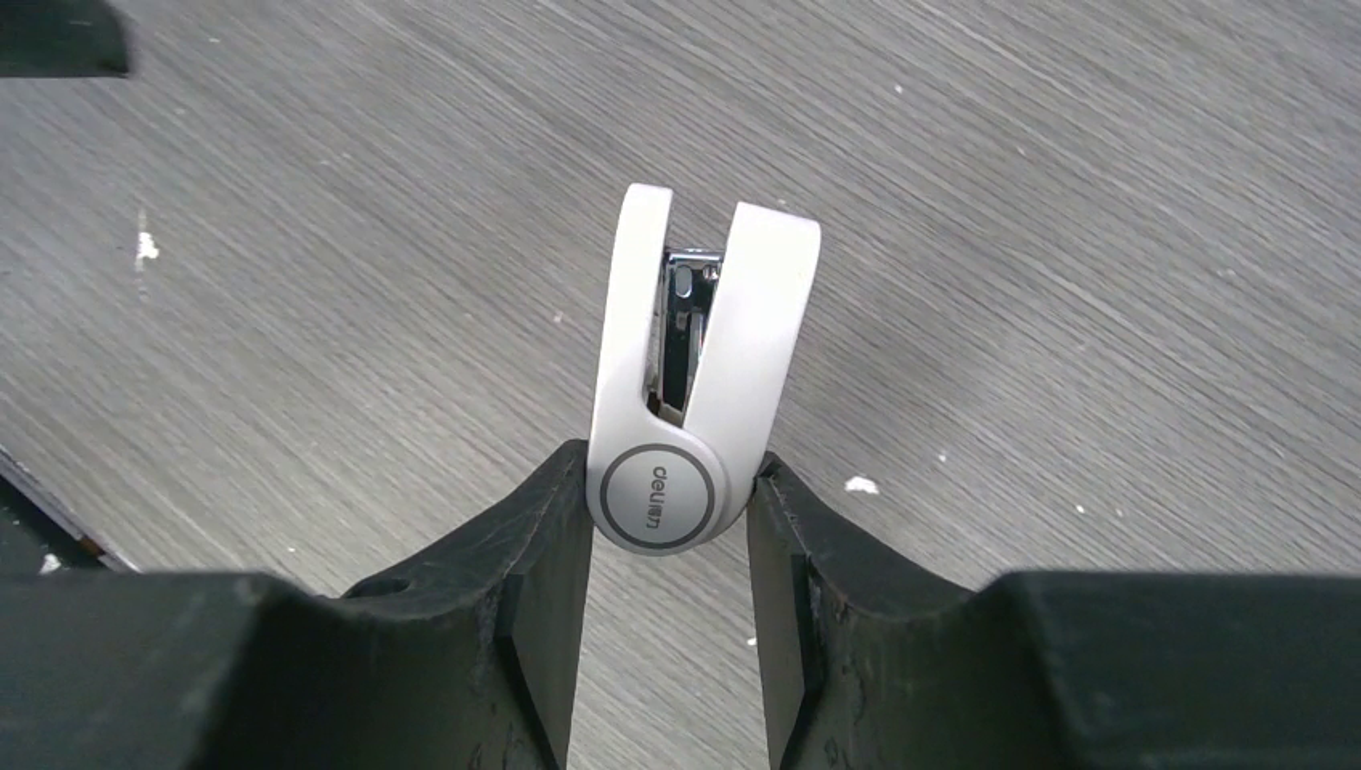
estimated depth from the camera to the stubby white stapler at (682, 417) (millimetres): 126
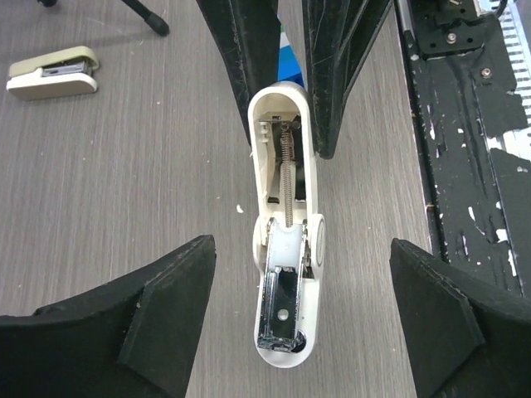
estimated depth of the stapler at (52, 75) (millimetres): 427
